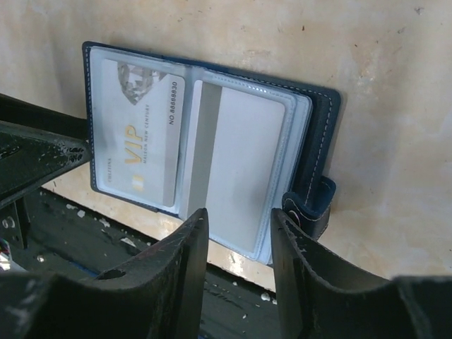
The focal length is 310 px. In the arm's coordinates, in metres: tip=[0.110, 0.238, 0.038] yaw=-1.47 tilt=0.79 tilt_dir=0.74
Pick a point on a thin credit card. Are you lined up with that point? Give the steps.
Thin credit card: pixel (140, 99)
Spot straight below the gripper: (256, 203)
Gap right in the picture ~ -0.077 m
Gap up in the picture ~ 0.053 m
Picture right, in the arm's axes = (cos(yaw), sin(yaw)) = (cos(-1.47), sin(-1.47)) = (0.101, -0.995)
Picture up, in the arm's axes = (-sin(yaw), cos(yaw)) = (0.995, 0.101)
Move = gap right * picture right + gap up * picture up = -0.077 * (0.101, -0.995) + 0.053 * (0.995, 0.101) = (0.045, 0.082) m
New position = tip + move = (0.110, 0.238) + (0.045, 0.082) = (0.155, 0.320) m
Distance to move = sqrt(0.045**2 + 0.082**2) = 0.094 m
Lined up (within 0.02 m)? 0.094 >= 0.02, so no
